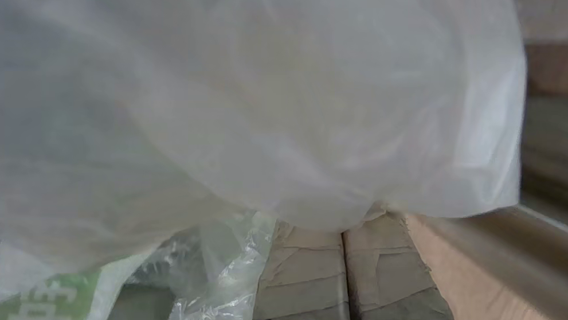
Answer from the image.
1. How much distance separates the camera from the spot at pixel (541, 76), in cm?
Around 46.7 centimetres.
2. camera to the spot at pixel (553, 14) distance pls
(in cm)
It's about 45.1 centimetres away.
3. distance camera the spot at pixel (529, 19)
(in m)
It's 0.449 metres away.
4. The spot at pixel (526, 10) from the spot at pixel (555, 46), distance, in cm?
6.4 centimetres or so.
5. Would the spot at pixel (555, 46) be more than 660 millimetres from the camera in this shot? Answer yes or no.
No
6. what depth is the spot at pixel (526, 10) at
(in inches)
I'd estimate 17.6 inches.
